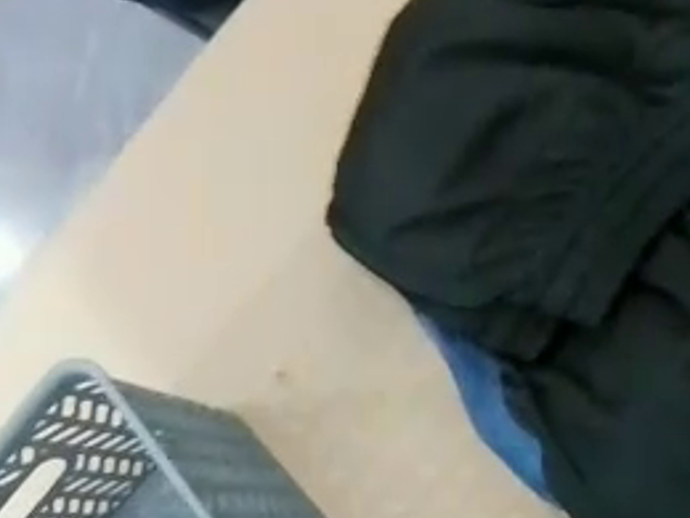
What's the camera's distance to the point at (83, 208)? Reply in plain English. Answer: The photo places the point at (83, 208) at a depth of 59.9 centimeters.
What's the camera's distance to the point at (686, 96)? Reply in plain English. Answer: The photo places the point at (686, 96) at a depth of 37.8 centimeters.
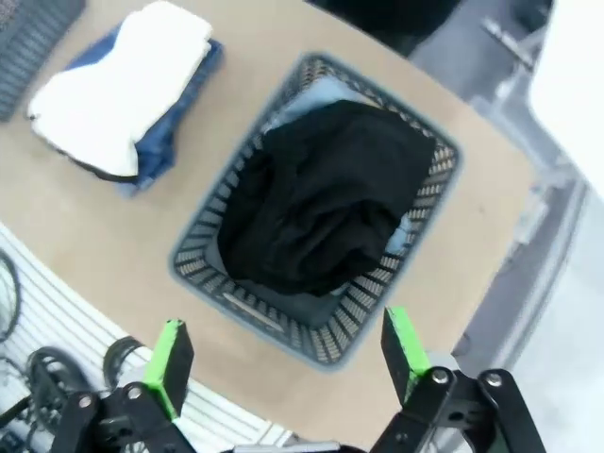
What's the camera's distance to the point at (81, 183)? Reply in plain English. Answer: The photo places the point at (81, 183) at a depth of 45.1 centimeters.
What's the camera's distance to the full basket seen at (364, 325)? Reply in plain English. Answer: The photo places the full basket seen at (364, 325) at a depth of 35.8 centimeters.
